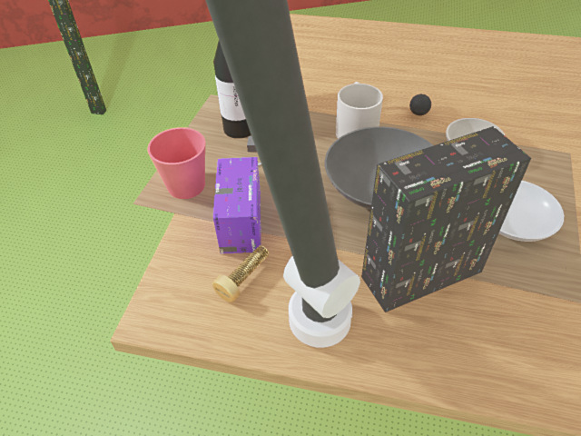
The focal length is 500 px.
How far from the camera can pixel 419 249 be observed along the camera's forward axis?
580 mm

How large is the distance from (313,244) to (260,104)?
18.2 centimetres

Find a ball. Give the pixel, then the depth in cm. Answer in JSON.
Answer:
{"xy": [420, 104], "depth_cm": 91.4}

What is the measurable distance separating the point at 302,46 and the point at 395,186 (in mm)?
701

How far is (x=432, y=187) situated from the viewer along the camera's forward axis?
1.695 feet

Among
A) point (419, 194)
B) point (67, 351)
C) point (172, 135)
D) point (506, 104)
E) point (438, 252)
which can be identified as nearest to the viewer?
point (419, 194)

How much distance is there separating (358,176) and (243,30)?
0.560m

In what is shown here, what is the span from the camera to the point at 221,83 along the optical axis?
2.726 ft

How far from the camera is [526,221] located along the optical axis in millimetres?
755

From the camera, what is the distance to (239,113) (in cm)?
86.8

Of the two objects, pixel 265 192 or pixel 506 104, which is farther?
pixel 506 104

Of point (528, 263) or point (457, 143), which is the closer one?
point (457, 143)

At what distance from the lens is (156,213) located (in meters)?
1.944

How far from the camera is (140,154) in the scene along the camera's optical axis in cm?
218.3

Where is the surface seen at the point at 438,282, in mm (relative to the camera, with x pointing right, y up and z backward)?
(194, -85, -663)

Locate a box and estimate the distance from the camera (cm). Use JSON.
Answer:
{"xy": [237, 205], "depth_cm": 68.8}

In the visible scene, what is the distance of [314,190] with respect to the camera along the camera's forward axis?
1.382ft

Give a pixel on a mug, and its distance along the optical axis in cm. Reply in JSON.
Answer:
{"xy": [354, 115], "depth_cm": 84.0}

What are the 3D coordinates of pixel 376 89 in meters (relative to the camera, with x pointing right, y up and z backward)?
(0.148, 0.221, -0.866)

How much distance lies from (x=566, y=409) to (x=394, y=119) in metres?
0.556
